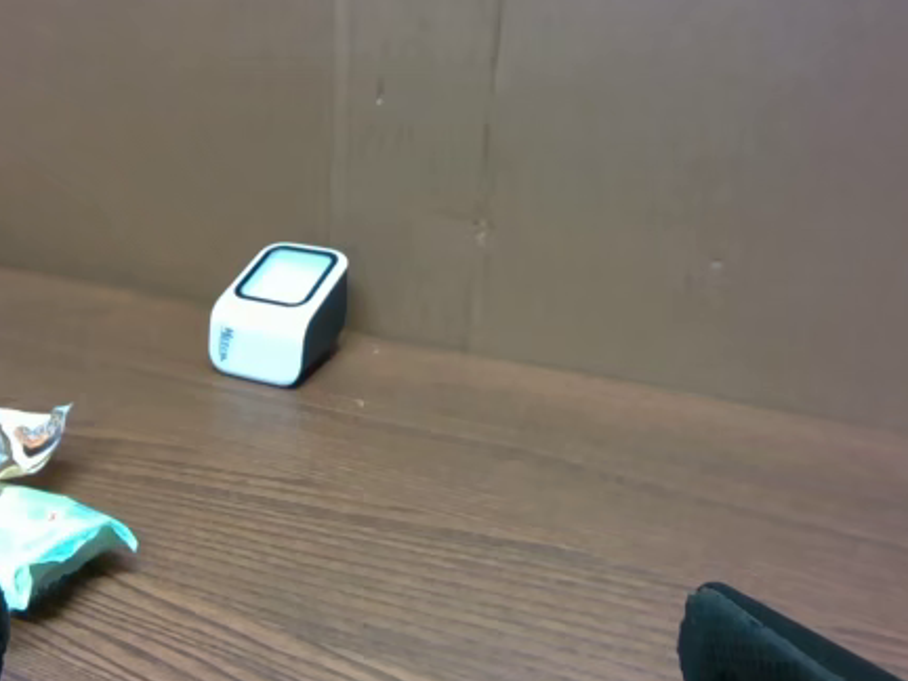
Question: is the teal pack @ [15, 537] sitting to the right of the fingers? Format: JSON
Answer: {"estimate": false}

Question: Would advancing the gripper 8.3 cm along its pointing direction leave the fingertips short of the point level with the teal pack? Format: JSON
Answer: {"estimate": true}

